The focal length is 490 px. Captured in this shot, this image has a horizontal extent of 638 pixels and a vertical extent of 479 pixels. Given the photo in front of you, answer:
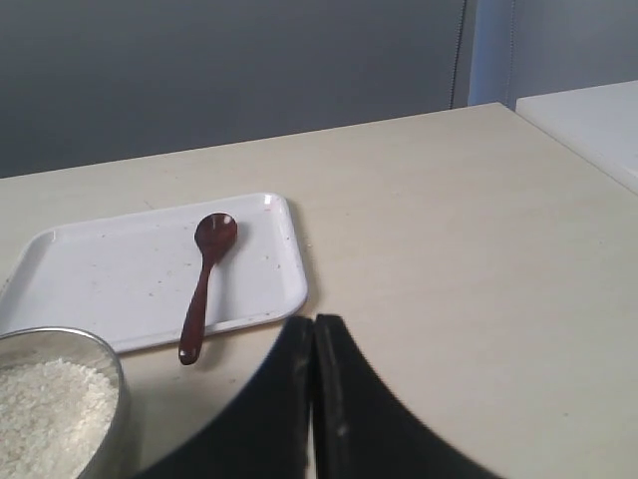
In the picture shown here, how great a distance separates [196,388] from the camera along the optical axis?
341 mm

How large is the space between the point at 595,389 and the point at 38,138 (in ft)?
2.73

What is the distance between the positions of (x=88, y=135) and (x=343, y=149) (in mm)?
451

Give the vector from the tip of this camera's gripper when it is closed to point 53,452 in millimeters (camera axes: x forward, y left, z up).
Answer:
(149, 143, -95)

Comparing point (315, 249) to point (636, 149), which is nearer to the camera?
point (315, 249)

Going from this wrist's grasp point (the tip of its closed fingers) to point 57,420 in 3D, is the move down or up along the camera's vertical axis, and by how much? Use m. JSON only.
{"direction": "down", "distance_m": 0.084}

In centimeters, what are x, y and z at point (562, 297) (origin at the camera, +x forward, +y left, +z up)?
(38.3, -18.9, -6.0)

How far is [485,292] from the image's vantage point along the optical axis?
396 mm

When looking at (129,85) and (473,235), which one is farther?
(129,85)

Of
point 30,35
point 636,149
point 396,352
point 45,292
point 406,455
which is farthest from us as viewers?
point 30,35

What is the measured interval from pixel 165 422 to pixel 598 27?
817 mm

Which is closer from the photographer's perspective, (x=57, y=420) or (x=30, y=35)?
(x=57, y=420)

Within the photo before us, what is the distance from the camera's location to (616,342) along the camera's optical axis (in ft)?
1.12

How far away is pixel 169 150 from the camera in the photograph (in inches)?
33.98

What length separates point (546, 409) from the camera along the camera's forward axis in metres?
0.30

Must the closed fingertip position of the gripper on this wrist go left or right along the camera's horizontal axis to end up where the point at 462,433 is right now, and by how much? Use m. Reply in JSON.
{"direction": "right", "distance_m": 0.087}

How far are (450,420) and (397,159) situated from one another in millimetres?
363

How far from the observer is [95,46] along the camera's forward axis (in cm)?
75.6

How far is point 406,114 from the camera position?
943mm

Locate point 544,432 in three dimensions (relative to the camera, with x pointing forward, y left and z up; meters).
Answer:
(0.292, -0.134, -0.125)

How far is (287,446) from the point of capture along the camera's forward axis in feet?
0.22

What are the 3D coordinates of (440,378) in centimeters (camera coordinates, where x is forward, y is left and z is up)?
(33.1, -8.2, -10.7)

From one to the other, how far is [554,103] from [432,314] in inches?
18.02

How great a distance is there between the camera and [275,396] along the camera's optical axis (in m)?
0.08

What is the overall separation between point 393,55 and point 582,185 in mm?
467

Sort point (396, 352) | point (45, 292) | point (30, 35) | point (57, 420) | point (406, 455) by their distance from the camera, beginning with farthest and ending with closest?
point (30, 35)
point (45, 292)
point (396, 352)
point (57, 420)
point (406, 455)

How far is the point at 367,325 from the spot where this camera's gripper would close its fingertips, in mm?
266
